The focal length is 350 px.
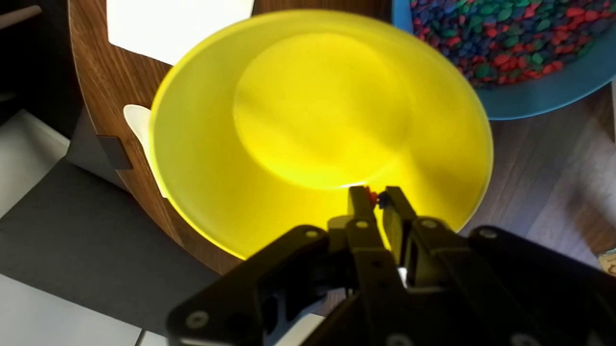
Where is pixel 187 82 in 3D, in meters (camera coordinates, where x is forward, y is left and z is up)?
(0.170, 0.059, 0.044)

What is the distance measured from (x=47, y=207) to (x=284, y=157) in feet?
4.711

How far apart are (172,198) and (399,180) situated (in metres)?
0.148

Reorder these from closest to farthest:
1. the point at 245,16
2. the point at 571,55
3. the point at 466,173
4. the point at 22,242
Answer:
the point at 466,173
the point at 571,55
the point at 245,16
the point at 22,242

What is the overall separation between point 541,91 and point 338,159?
17.1 centimetres

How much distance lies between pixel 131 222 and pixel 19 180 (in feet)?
1.736

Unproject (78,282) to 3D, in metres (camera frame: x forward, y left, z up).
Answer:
(1.294, 0.851, -0.396)

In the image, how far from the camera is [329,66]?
0.209 m

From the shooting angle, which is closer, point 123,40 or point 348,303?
point 348,303

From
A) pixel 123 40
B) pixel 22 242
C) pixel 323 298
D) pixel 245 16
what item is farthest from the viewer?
pixel 22 242

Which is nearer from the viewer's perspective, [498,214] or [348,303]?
[348,303]

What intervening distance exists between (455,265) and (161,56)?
33.5 cm

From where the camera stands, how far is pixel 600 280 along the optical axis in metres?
0.097

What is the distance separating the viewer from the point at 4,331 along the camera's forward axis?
3.934 ft

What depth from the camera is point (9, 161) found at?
58.26 inches

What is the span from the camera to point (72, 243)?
1311 mm

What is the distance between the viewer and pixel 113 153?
0.429 m

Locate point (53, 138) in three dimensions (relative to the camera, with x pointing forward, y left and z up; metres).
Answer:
(1.650, 1.203, 0.170)

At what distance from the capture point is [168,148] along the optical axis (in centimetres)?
19.4

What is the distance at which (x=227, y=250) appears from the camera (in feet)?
0.763

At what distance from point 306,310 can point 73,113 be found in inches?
76.53

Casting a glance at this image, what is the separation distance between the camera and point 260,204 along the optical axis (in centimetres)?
25.1

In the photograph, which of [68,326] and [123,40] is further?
[68,326]
